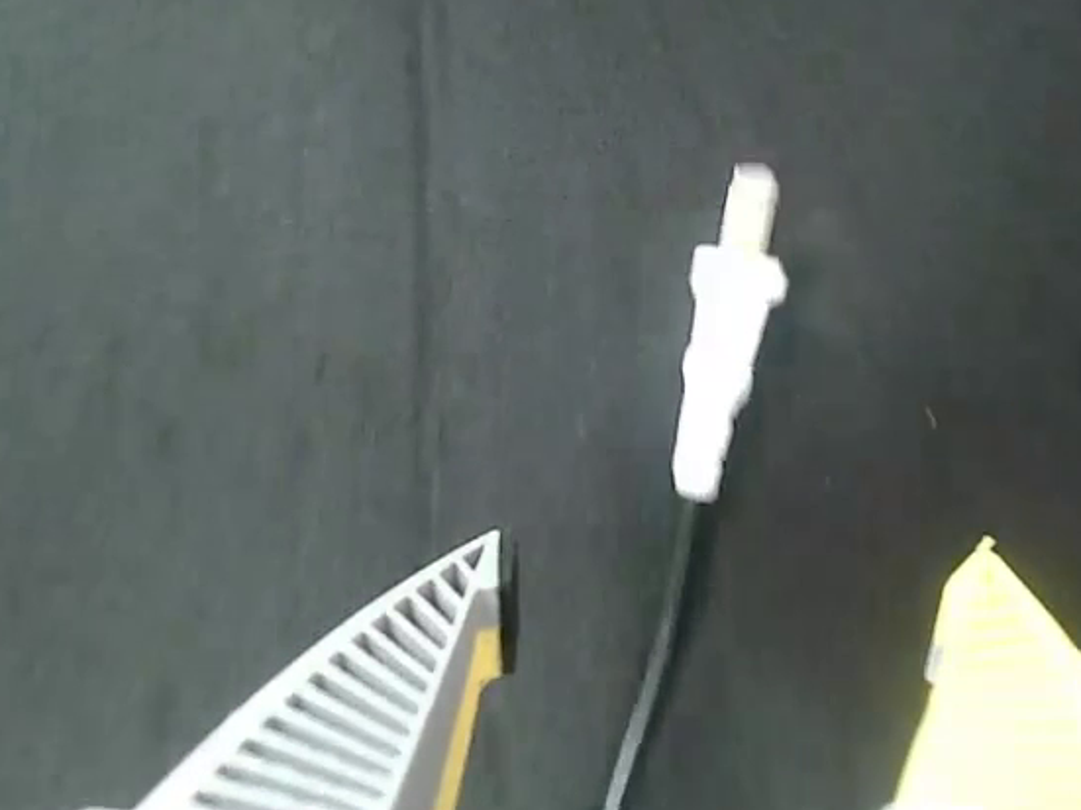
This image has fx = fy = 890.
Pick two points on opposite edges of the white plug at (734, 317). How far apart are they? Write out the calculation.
Actual span ≈ 6.3 cm
Opposite edges: (717, 497), (749, 165)
Span in pixels = √((749 - 717)² + (497 - 165)²) = 334 px
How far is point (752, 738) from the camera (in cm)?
15.9
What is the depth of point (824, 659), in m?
0.16
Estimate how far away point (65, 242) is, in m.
0.19
